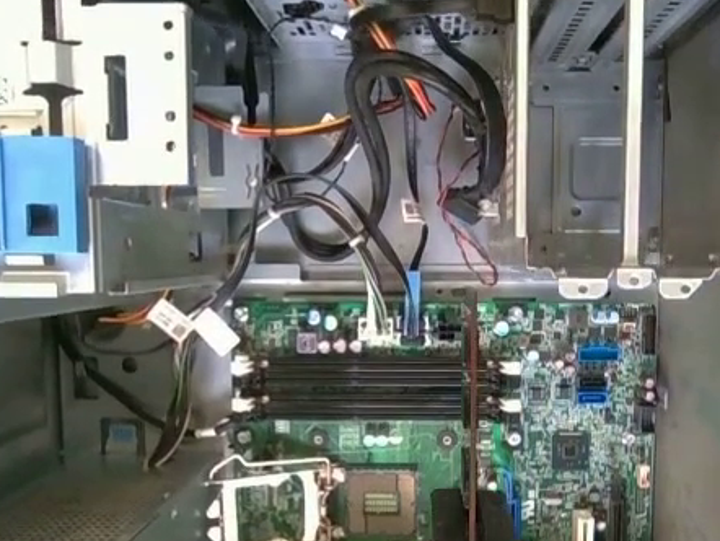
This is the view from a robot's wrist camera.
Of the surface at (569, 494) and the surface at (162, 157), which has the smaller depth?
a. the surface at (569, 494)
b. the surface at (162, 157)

b

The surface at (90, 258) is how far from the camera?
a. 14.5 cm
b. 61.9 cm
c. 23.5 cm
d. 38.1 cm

c

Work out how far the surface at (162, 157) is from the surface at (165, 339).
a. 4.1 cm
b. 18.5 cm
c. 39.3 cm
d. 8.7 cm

b

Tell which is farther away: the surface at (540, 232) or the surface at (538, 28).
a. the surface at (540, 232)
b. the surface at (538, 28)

a

